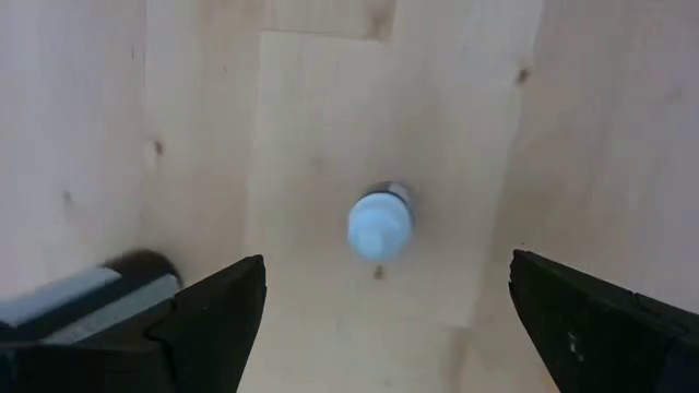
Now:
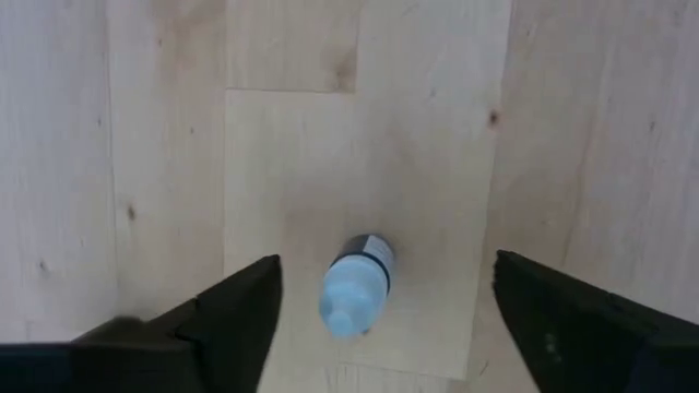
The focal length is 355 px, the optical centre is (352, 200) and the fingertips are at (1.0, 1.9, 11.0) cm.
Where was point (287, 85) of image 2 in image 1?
[323, 29]
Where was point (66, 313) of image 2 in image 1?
[86, 241]
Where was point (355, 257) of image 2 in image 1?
[381, 194]
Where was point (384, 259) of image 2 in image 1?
[406, 203]
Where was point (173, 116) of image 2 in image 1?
[207, 54]
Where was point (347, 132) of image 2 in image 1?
[378, 81]
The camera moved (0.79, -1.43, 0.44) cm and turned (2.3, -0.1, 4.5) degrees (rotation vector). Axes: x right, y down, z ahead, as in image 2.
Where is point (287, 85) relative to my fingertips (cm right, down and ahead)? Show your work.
In image 1: (323, 29)
Lens distortion: small
Corrected for the turn = (323, 29) rotated by (-2.3, 0.1, -4.5) degrees = (312, 49)
Disparity in y = 49 − 85 = -36 px
Pixels from centre = 49 − 200 = -151 px
Depth = (focal length × move down − pixels from centre × move ahead) / disparity = (355 × (-1.43) − (-151) × 0.44) / (-36) = (-507.65 − (-66.44)) / (-36) = -441.21 / (-36) = 12.3 cm
Right of the camera = (x − centre x) × depth / focal length = (287 − 352) × 12.3 / 355 = -2.3 cm
Down from the camera = (y − centre y) × depth / focal length = (85 − 200) × 12.3 / 355 = -4.0 cm
From the fingertips = (right, down, depth) − fingertips = (-2.3, -4.0, 12.3) − (1.0, 1.9, 11.0) = (-3.3, -5.9, 1.3) cm
Would the fingertips close on that exact spot? no
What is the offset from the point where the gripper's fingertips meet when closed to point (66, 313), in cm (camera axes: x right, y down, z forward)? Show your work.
In image 1: (86, 241)
Lens distortion: small
Corrected for the turn = (86, 241) rotated by (-2.3, 0.1, -4.5) degrees = (90, 276)
Disparity in y = 276 − 313 = -37 px
Pixels from centre = 276 − 200 = 76 px
Depth = (focal length × move down − pixels from centre × move ahead) / disparity = (355 × (-1.43) − 76 × 0.44) / (-37) = (-507.65 − 33.44) / (-37) = -541.09 / (-37) = 14.6 cm
Right of the camera ≈ -12.0 cm
Down from the camera ≈ 4.7 cm
From the fingertips = (right, down, depth) − fingertips = (-12.0, 4.7, 14.6) − (1.0, 1.9, 11.0) = (-13.0, 2.8, 3.6) cm
Would the fingertips close on that exact spot? no
